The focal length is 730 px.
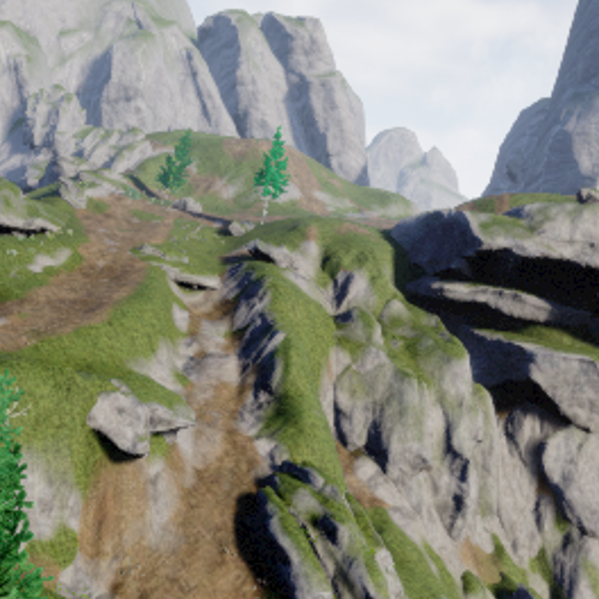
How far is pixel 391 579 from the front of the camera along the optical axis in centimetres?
3923

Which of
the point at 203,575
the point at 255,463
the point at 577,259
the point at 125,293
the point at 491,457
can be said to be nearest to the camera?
the point at 203,575

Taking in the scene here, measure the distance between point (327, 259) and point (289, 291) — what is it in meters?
13.1

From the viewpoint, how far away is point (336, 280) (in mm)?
69099

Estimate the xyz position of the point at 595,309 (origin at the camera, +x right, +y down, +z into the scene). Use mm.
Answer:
(24829, 8, 70179)

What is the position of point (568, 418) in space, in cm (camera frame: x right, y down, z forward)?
(2050, 851, 6597)

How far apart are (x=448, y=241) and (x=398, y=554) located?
30459 millimetres

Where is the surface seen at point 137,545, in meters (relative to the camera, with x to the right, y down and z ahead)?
(-7.93, 11.22, 36.55)

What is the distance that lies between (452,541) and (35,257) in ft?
114

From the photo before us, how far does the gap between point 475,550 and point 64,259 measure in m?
35.5

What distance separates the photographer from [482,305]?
69028 mm

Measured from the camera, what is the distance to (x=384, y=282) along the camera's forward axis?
69.5 m

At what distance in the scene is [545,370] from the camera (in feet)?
213

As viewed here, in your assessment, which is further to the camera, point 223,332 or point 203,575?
point 223,332

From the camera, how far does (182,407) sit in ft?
132

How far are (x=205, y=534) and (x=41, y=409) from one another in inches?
395

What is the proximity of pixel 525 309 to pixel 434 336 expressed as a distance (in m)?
9.97

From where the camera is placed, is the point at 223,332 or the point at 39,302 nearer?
the point at 39,302

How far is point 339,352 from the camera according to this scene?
200 feet

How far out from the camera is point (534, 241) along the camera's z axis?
220ft

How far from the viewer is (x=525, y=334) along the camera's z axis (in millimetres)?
69881

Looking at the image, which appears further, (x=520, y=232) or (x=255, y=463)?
(x=520, y=232)

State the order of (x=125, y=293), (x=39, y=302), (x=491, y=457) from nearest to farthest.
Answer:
(x=39, y=302) → (x=125, y=293) → (x=491, y=457)
